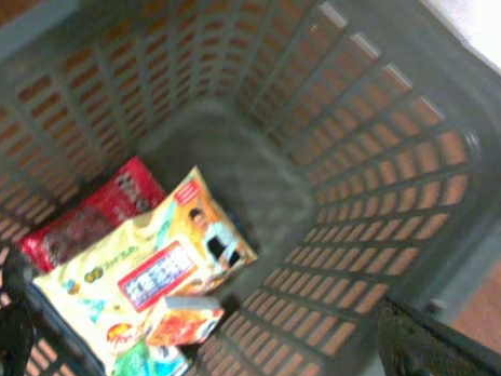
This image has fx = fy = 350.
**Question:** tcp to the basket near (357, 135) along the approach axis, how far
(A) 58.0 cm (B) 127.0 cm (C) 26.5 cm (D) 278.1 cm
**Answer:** C

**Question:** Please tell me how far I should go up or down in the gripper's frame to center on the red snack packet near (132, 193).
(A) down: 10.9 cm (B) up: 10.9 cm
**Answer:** A

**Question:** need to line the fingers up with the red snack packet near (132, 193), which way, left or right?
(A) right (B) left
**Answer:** B

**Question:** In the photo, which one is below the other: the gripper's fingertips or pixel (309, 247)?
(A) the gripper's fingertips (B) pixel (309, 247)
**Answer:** A

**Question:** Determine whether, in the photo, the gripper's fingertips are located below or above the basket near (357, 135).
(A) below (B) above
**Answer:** A

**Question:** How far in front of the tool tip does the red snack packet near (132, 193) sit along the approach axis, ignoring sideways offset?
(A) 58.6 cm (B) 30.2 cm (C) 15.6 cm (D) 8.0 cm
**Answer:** B

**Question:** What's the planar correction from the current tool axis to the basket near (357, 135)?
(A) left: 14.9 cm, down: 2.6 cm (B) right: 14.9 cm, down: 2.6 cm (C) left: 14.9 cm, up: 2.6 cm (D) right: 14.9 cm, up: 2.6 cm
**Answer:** B

